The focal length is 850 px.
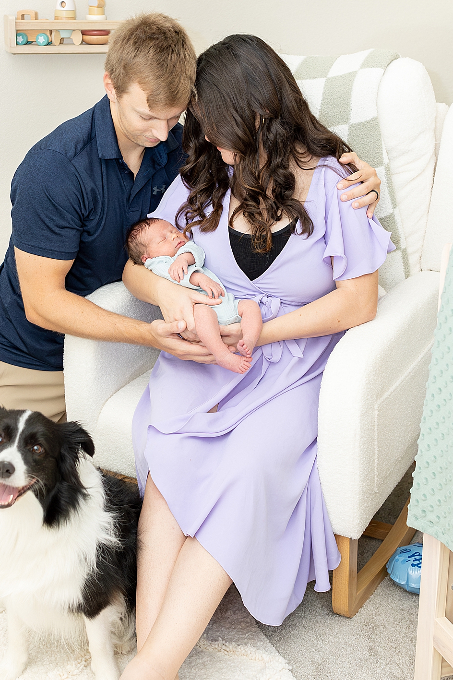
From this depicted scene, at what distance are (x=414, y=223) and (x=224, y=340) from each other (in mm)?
616

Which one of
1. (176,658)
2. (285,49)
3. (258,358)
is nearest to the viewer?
(176,658)

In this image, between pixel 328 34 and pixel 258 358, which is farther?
pixel 328 34

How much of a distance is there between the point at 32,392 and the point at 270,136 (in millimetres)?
860

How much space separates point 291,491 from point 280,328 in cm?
32

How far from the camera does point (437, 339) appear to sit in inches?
52.6

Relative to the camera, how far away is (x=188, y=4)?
2.35 m

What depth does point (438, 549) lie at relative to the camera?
1.47 metres

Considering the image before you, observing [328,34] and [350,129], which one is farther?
[328,34]

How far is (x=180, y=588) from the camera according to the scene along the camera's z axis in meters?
1.53

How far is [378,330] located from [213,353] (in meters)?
0.33

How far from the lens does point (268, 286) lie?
1776 mm

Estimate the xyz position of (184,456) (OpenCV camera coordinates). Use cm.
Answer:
(-8, 22, 165)

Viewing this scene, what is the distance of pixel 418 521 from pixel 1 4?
169 cm

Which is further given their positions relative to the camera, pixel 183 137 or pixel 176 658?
pixel 183 137

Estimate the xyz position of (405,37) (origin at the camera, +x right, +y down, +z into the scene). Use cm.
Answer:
(54, -92, 256)

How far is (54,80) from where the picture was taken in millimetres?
2323

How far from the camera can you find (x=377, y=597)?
75.4 inches

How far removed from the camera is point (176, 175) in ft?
6.52

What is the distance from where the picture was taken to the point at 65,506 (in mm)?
1531

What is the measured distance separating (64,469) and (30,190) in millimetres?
617

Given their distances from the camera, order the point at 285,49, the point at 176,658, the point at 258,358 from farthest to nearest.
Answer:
the point at 285,49 → the point at 258,358 → the point at 176,658

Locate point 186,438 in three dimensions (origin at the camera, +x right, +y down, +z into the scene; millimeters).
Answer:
(-79, 193, 1674)
